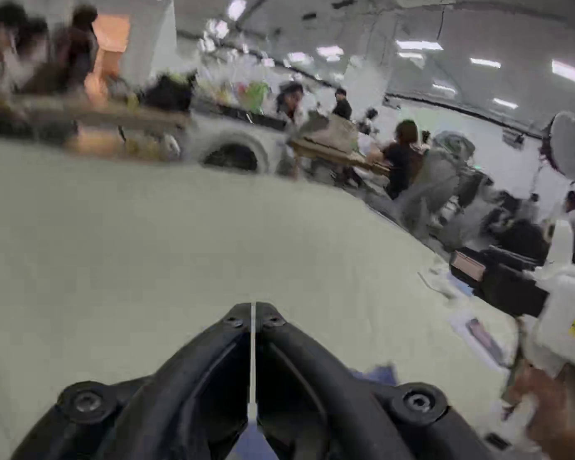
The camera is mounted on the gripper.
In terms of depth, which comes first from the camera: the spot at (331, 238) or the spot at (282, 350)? spot at (282, 350)
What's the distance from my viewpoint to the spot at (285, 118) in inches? 50.7
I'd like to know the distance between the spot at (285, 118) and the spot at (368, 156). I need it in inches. 29.9
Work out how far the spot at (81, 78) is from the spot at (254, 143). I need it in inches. 43.3
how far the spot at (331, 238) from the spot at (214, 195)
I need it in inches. 14.8
